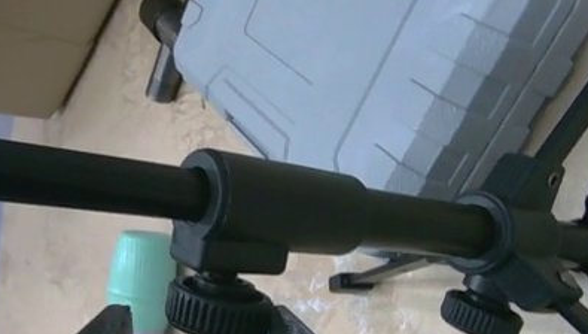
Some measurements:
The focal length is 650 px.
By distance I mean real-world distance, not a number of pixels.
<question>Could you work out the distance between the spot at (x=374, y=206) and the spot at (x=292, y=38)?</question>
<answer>15.3 centimetres</answer>
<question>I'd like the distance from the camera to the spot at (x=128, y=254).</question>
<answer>39.0 centimetres</answer>
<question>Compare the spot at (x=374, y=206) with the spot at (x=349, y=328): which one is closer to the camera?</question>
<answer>the spot at (x=374, y=206)</answer>
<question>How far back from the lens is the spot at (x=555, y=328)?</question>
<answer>23.3 centimetres</answer>
